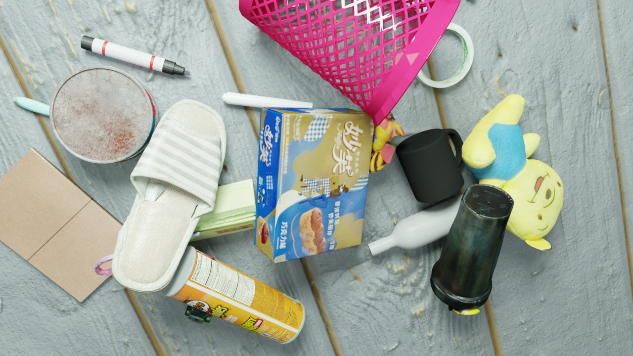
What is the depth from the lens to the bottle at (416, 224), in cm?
73.4
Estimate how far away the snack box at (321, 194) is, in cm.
65.1
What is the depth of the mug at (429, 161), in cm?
69.9
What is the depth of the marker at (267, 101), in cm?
66.7
